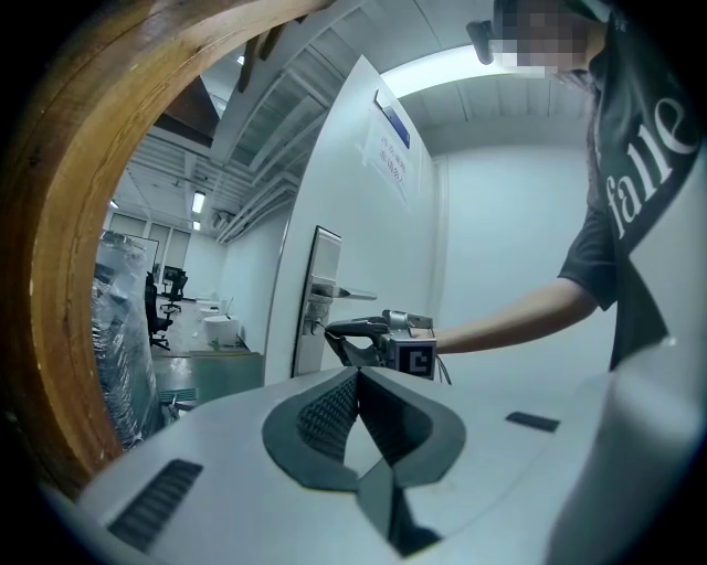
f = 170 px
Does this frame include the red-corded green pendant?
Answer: No
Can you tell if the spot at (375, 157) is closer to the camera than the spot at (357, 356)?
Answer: No
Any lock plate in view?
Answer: Yes
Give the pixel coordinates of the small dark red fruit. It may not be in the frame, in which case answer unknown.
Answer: unknown
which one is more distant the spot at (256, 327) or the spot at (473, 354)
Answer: The spot at (256, 327)
